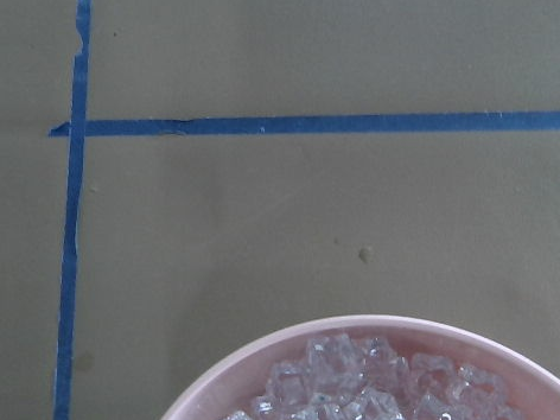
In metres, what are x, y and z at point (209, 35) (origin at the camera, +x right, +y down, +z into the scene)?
(-0.042, -0.104, 0.319)

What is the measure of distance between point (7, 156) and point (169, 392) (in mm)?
174

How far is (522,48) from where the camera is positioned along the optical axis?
0.965 ft

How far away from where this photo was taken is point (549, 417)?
222 millimetres

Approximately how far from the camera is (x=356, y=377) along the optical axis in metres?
0.256

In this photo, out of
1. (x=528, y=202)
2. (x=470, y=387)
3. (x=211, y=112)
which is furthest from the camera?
(x=211, y=112)

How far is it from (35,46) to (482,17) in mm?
267

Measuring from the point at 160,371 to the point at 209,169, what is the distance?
119mm

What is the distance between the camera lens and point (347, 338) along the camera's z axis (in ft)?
0.825

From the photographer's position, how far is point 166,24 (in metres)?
0.323

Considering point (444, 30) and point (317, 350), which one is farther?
point (444, 30)

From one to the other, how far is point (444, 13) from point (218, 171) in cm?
15.3

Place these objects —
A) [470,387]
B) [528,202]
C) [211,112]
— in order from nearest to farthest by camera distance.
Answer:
[470,387], [528,202], [211,112]

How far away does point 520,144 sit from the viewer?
0.293 m

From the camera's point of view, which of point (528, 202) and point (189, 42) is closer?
point (528, 202)

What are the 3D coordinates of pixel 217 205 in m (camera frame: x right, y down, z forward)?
(-0.036, -0.002, 0.315)

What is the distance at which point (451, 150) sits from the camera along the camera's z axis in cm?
29.8

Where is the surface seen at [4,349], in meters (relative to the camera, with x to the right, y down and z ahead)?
(-0.166, 0.084, 0.331)

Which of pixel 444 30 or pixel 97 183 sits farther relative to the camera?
pixel 97 183

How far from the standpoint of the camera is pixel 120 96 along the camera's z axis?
0.326 m

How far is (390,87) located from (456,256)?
9.9cm

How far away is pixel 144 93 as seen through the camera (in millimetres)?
324

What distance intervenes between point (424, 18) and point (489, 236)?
0.124m
